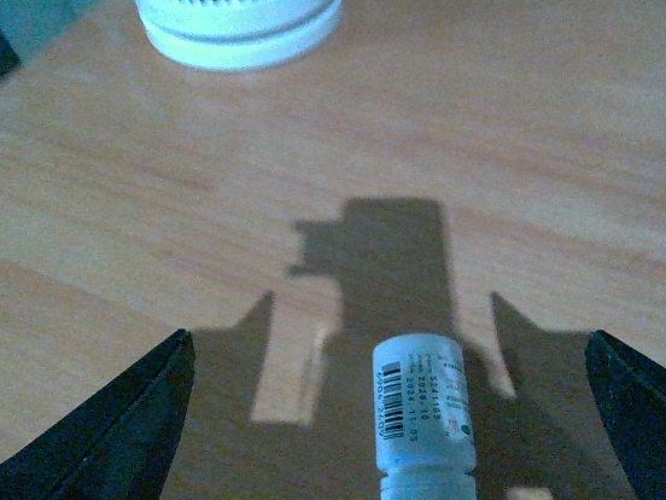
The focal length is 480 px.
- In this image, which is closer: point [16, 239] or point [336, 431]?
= point [336, 431]
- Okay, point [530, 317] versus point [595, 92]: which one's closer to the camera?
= point [530, 317]
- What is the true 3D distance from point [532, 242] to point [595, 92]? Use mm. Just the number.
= 106
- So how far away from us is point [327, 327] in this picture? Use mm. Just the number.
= 179
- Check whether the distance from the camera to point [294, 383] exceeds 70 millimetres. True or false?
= true
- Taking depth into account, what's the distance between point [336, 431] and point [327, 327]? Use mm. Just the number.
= 37
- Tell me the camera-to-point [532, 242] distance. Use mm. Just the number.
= 193
